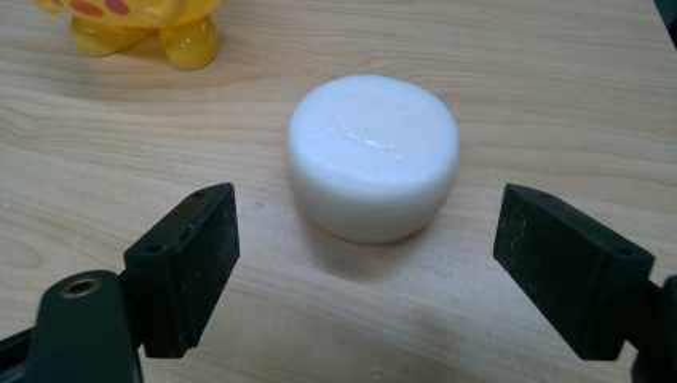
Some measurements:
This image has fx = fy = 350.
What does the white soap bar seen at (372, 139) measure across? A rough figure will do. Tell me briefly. Around 59 mm across.
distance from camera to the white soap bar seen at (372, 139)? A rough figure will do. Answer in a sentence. I'd say 121 mm.
